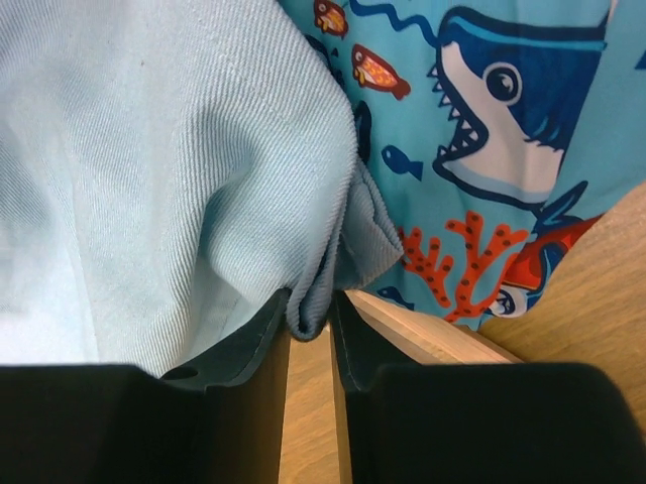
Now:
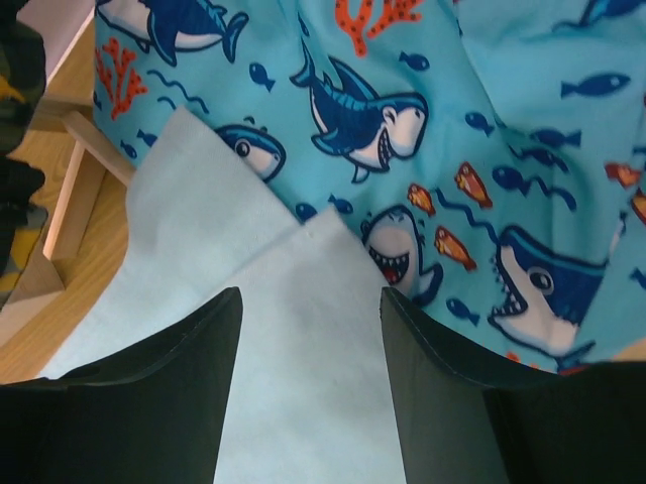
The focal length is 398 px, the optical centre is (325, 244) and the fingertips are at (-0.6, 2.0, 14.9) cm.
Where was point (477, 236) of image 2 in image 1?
[407, 43]
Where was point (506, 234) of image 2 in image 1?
[446, 25]
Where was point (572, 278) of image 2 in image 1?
[551, 65]
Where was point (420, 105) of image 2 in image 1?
out of view
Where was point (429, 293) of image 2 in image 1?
[364, 148]
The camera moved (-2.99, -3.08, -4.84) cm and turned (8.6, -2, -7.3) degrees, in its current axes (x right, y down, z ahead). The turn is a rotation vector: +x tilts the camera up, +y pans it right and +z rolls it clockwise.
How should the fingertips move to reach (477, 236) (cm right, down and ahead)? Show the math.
In image 1: (407, 43)
Lens distortion: small
Corrected for the turn = (407, 43) rotated by (-8.6, 2, 7.3) degrees = (436, 124)
Shift in y = 124 - 236 = -112 px
Pixels from centre = 124 - 244 = -120 px
Depth = (focal length * move down - pixels from centre * move ahead) / shift = (398 * (-3.08) - (-120) * (-4.84)) / (-112) = (-1225.84 - 580.8) / (-112) = -1806.64 / (-112) = 16.1 cm
Right of the camera = (x - centre x) * depth / focal length = (477 - 325) * 16.1 / 398 = 6.1 cm
Down from the camera = (y - centre y) * depth / focal length = (236 - 244) * 16.1 / 398 = -0.3 cm
From the fingertips = (right, down, depth) - fingertips = (6.1, -0.3, 16.1) - (-0.6, 2.0, 14.9) = (6.7, -2.3, 1.2) cm
Is that point where the fingertips would close? no
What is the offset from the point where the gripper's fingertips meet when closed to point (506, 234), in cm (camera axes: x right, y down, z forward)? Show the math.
In image 1: (446, 25)
Lens distortion: small
Corrected for the turn = (446, 25) rotated by (-8.6, 2, 7.3) degrees = (475, 112)
Shift in y = 112 - 234 = -122 px
Pixels from centre = 112 - 244 = -132 px
Depth = (focal length * move down - pixels from centre * move ahead) / shift = (398 * (-3.08) - (-132) * (-4.84)) / (-122) = (-1225.84 - 638.88) / (-122) = -1864.72 / (-122) = 15.3 cm
Right of the camera = (x - centre x) * depth / focal length = (506 - 325) * 15.3 / 398 = 7.0 cm
Down from the camera = (y - centre y) * depth / focal length = (234 - 244) * 15.3 / 398 = -0.4 cm
From the fingertips = (right, down, depth) - fingertips = (7.0, -0.4, 15.3) - (-0.6, 2.0, 14.9) = (7.6, -2.4, 0.4) cm
Is that point where the fingertips would close? no
